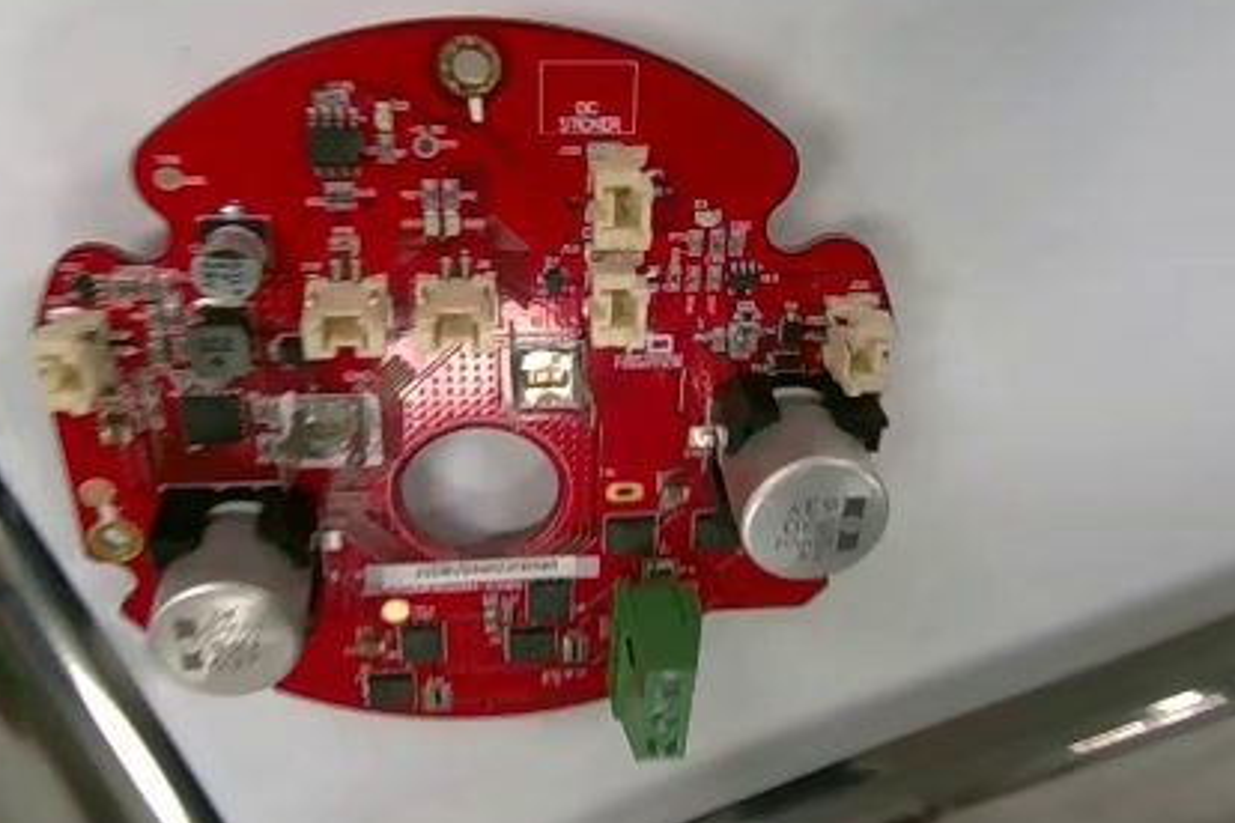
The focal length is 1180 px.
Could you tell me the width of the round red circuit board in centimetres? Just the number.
9.0
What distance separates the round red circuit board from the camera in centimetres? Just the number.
12.8
